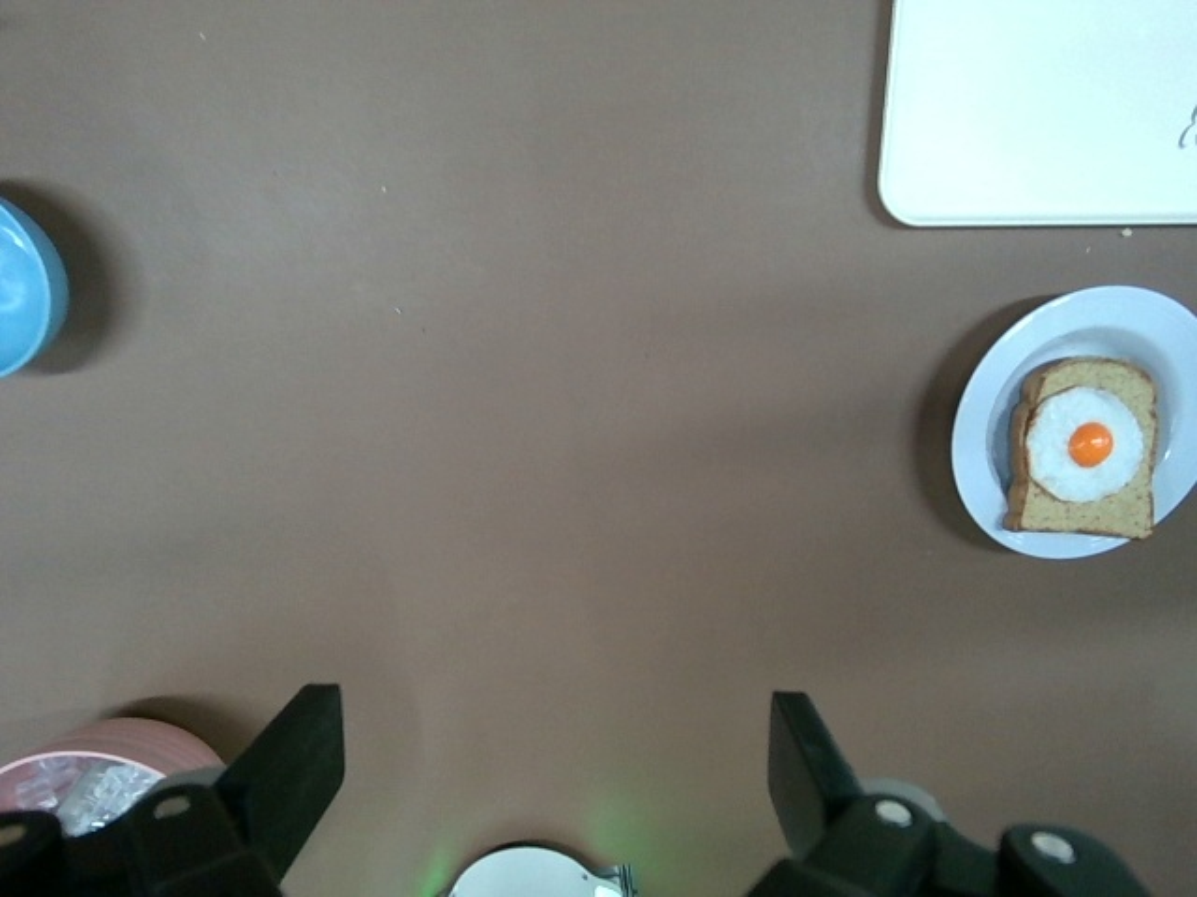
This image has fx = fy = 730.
Would you say the egg slice is narrower than 5.1 centimeters? Yes or no? no
With the wrist camera held in place, toward which side should the egg slice be moved to centre it horizontally in the image? left
With respect to the egg slice at column 1081, row 434, what is the relative position of the plate at column 1136, row 326 along the camera's left/right, up/down and forward/back axes? 3.6 centimeters right / 8.2 centimeters up / 0.9 centimeters back
